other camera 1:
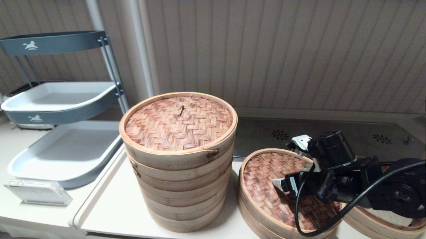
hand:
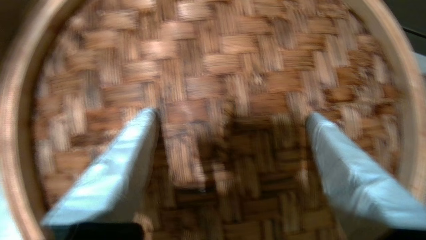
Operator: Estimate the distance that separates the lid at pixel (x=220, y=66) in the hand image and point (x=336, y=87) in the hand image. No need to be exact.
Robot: 8 centimeters.
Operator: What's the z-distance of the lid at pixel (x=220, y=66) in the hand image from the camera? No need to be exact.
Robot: 14 centimeters.
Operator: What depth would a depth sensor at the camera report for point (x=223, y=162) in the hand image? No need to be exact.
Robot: 14 centimeters.
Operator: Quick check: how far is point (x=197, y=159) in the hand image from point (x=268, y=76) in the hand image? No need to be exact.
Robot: 7 centimeters.
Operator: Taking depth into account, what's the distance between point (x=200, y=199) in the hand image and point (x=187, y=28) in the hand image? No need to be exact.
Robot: 11 centimeters.
